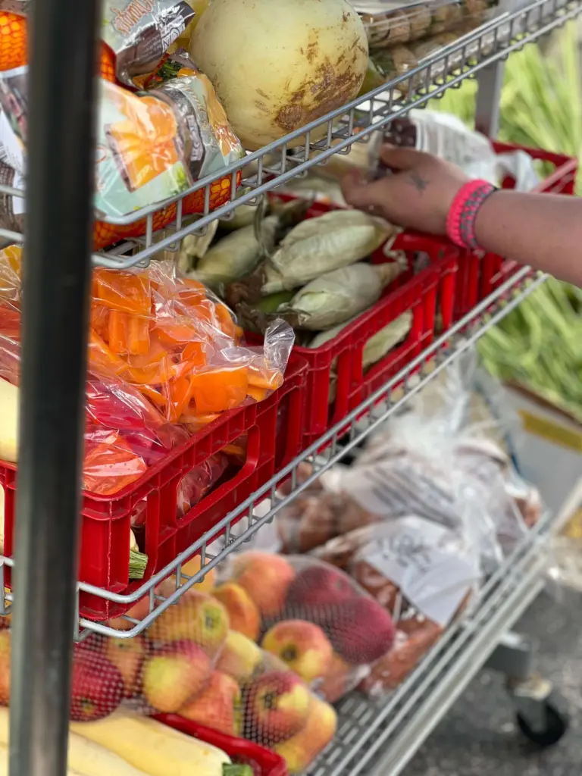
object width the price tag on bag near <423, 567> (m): 0.10
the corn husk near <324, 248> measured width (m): 0.06
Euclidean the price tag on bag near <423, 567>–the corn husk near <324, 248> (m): 0.52
